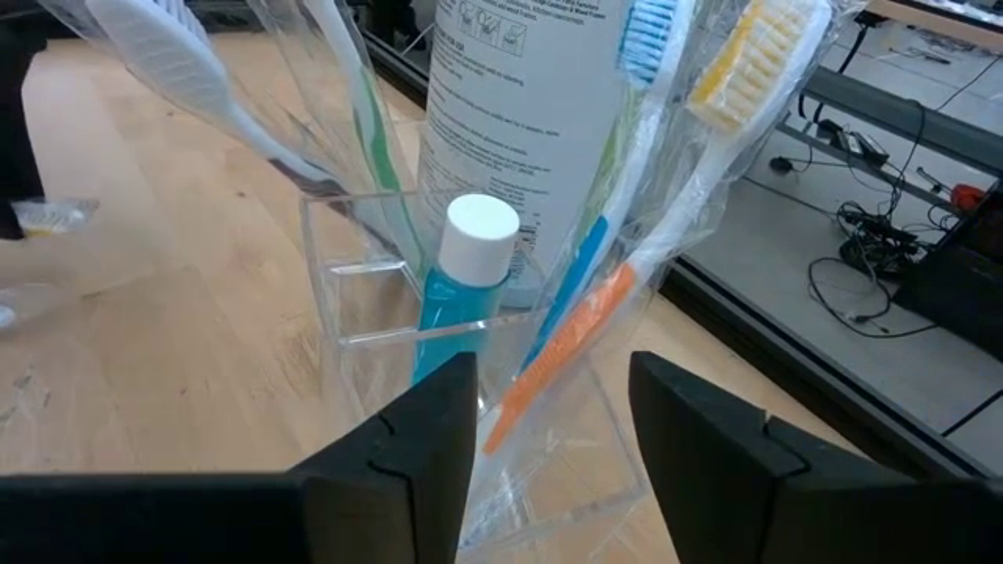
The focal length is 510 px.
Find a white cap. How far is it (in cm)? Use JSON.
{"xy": [481, 218], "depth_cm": 15.0}
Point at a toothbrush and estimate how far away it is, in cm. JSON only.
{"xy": [743, 88], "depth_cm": 11.4}
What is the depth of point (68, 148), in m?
0.296
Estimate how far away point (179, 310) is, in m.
0.224
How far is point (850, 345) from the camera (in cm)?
162.3
